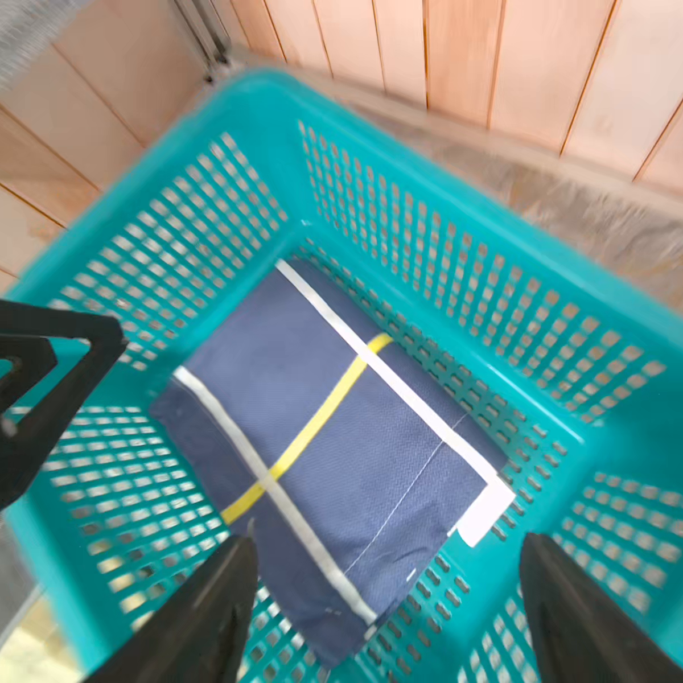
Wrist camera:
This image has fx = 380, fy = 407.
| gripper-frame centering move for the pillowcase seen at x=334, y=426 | left by 5cm / down by 8cm |
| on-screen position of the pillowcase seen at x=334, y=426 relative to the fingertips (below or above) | above |
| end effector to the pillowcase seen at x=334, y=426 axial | 15cm |
